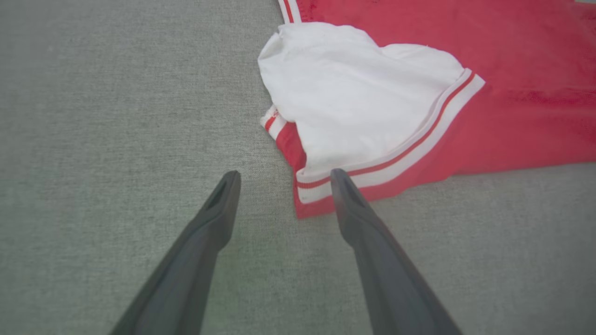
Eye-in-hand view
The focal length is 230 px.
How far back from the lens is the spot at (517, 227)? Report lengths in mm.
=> 154 millimeters
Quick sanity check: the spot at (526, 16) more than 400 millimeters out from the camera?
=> nope
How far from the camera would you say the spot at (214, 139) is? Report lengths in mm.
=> 147 millimeters
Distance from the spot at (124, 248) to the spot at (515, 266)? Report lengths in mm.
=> 241 millimeters
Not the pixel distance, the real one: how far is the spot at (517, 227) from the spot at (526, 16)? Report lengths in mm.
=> 256 millimeters
